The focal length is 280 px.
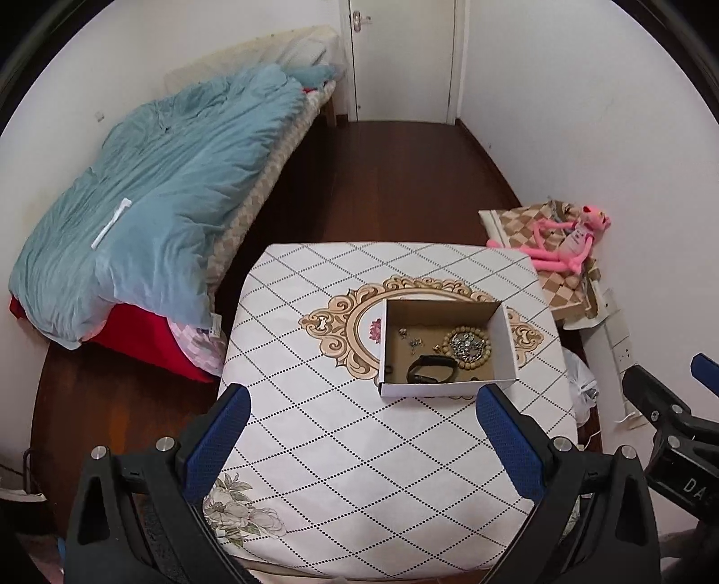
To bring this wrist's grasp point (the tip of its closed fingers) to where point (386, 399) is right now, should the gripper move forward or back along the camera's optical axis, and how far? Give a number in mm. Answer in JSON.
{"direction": "forward", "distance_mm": 245}

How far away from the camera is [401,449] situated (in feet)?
1.10

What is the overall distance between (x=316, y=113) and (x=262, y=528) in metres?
1.64

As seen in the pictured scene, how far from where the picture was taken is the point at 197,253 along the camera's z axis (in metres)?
0.46

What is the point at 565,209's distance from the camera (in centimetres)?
78.2

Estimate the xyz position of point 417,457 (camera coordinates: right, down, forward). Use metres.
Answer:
(0.076, 0.205, 0.327)

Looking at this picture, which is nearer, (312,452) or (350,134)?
(312,452)

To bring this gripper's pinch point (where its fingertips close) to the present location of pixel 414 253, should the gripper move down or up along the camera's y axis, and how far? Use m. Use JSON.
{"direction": "up", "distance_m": 0.136}

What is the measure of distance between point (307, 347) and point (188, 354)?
1.060 ft

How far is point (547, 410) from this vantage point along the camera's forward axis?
340 millimetres

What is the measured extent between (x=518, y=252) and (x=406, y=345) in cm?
34.0

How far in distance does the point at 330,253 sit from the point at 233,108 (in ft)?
3.35

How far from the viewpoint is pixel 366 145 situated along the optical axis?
1.75 metres

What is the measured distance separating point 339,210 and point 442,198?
554 millimetres

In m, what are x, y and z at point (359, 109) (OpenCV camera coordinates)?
(-0.011, -1.694, 1.955)

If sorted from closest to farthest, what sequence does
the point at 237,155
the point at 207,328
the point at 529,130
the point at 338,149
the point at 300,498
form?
the point at 300,498 → the point at 207,328 → the point at 237,155 → the point at 529,130 → the point at 338,149

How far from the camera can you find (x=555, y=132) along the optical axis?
2.499 ft

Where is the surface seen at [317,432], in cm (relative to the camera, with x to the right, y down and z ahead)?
(-6.1, 17.8, 35.2)

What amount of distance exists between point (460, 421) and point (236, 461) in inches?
12.92

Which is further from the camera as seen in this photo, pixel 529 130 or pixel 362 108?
pixel 362 108

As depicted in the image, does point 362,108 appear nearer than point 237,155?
No

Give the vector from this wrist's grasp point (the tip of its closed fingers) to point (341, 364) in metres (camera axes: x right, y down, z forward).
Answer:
(-0.029, 0.055, 0.278)

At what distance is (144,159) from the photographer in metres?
0.80

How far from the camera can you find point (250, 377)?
0.40 metres

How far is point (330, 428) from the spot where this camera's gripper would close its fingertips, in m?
0.27

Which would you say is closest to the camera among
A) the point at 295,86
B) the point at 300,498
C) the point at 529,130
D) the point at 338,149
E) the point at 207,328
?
the point at 300,498

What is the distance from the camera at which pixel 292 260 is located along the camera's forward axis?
1.736ft
